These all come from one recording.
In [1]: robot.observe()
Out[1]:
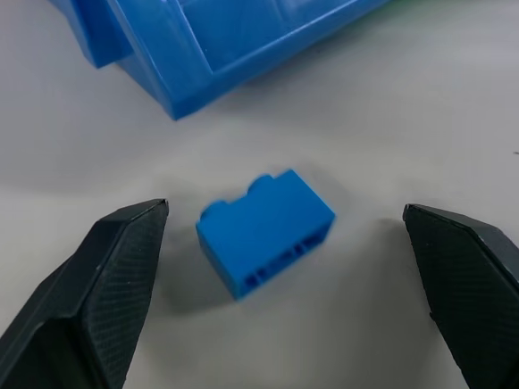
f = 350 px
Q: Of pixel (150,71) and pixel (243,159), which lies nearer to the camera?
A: pixel (150,71)
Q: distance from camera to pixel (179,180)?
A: 113 millimeters
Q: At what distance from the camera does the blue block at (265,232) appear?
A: 88 millimeters
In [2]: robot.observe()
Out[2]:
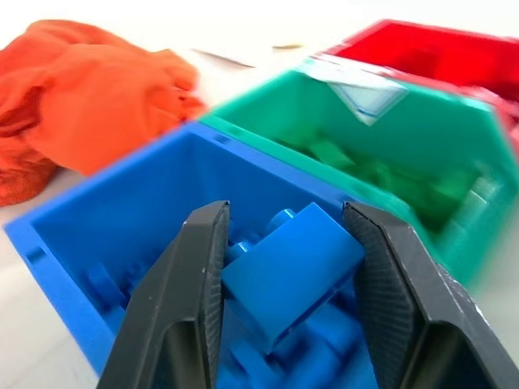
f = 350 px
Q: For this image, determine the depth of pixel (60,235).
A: 175 millimeters
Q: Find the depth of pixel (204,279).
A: 63 millimeters
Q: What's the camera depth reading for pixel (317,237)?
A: 82 millimeters
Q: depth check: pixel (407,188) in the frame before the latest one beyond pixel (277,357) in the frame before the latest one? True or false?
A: true
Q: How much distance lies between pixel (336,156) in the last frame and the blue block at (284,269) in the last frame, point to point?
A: 199 millimeters
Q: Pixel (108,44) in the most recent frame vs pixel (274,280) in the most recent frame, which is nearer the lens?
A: pixel (274,280) in the most recent frame
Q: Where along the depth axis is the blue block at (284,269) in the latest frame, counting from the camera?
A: 79 millimeters
